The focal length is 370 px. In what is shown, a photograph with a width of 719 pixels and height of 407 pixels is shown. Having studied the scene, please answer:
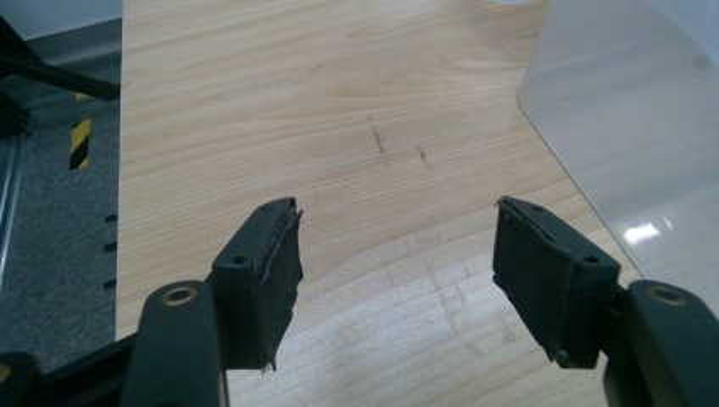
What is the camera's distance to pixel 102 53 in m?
1.24

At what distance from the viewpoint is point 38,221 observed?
883 millimetres

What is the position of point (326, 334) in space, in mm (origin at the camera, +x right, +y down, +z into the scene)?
(-15, 60, 166)

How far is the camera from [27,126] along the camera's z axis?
1.05 m

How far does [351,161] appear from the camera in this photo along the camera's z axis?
23.9 centimetres

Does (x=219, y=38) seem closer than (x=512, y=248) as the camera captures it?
No

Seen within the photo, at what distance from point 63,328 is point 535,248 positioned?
0.95 m

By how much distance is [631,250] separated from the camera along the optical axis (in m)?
0.21

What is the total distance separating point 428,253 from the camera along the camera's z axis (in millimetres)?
201

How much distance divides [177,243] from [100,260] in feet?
2.72

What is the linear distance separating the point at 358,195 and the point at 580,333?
157mm

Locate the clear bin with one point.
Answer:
(628, 128)

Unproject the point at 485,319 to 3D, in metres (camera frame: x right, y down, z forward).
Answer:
(0.062, 0.057, 0.180)

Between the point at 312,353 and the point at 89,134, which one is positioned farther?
the point at 89,134

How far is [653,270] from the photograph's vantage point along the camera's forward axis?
20.6 centimetres

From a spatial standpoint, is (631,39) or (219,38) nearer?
(631,39)

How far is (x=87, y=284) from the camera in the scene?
80.0 centimetres

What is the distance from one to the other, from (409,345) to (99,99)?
1347mm
